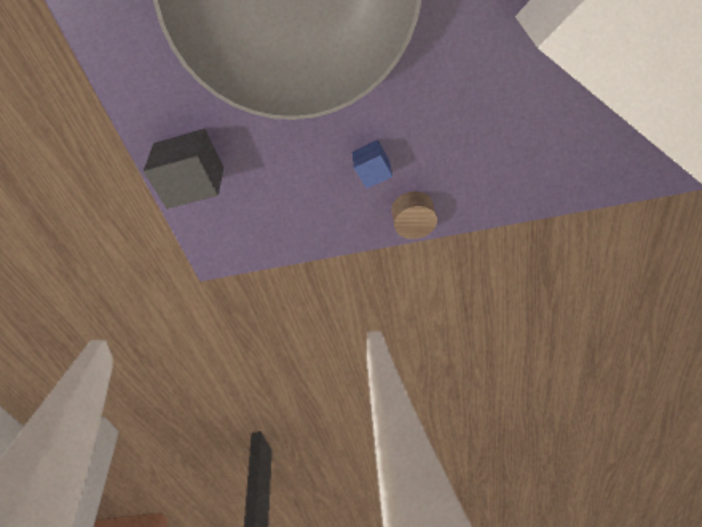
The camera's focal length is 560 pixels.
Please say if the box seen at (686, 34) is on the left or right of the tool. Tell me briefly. Looks like right.
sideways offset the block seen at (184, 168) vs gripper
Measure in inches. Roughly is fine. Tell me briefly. It comes to 3 inches left.
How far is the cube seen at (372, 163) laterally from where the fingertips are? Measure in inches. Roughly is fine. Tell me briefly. Estimate: 3 inches right.
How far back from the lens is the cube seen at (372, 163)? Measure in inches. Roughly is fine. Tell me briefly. I'd say 18 inches.
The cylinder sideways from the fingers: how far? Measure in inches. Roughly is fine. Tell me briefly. Roughly 4 inches right.
